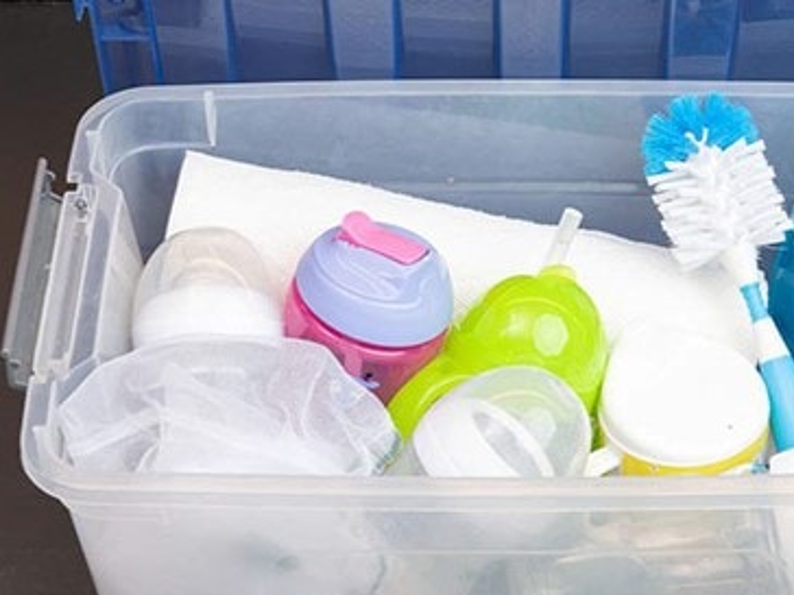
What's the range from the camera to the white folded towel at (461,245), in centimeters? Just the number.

114.5

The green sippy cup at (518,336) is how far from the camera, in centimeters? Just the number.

105.7

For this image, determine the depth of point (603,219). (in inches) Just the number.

46.6

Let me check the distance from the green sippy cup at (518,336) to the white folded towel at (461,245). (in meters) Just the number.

0.102

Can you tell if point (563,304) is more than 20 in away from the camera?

Yes

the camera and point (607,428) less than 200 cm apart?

Yes

